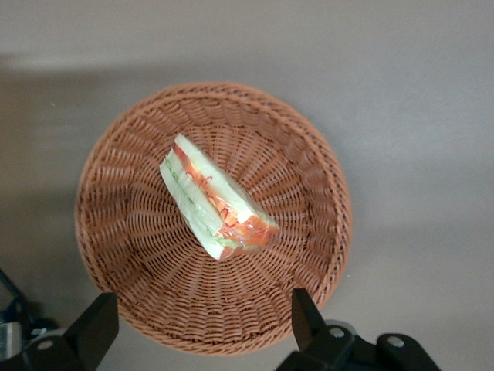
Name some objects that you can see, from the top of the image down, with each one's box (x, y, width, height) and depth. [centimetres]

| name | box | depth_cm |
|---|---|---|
| brown wicker basket | [76, 83, 275, 272] | 36.3 |
| wrapped sandwich | [160, 134, 119, 126] | 23.6 |

